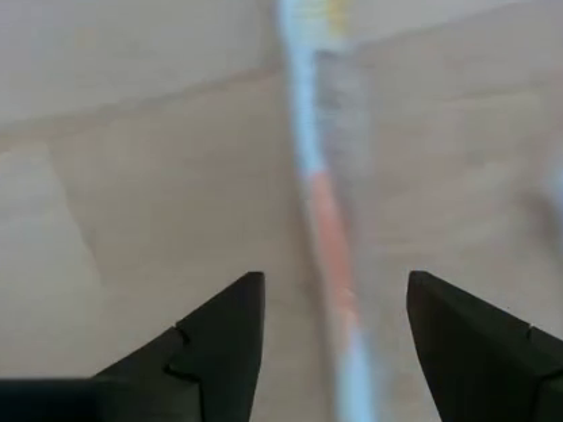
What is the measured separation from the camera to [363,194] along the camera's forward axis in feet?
0.471

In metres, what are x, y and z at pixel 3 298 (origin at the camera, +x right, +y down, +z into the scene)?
(-0.087, 0.027, 0.139)

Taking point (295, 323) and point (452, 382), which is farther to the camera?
point (295, 323)

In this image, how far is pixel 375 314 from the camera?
0.152 m

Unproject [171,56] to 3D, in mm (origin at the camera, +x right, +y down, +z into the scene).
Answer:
(-33, -46, 131)

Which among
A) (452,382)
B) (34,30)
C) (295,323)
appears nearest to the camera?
(452,382)

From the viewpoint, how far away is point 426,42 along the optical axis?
0.137 meters

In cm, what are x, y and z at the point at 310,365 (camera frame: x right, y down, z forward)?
(1.0, 5.4, 15.3)

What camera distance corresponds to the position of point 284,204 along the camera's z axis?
14.2 centimetres

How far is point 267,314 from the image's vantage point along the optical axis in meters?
0.148

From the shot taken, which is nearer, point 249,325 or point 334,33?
point 249,325

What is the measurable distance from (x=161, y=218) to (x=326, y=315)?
64mm

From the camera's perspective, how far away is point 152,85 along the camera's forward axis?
0.432 feet

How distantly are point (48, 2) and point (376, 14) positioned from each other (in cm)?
9.6

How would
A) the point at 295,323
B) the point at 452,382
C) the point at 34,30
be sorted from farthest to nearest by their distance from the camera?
the point at 295,323 → the point at 34,30 → the point at 452,382

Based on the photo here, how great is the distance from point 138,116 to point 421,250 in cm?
10.1

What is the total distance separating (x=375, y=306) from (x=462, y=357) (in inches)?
2.91

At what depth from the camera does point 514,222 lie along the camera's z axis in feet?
0.493

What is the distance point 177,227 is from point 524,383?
0.106 meters

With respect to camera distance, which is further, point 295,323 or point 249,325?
point 295,323

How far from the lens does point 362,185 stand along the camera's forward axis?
0.143 meters

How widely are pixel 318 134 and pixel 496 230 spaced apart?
0.071m

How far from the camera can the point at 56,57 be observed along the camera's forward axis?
0.128 metres
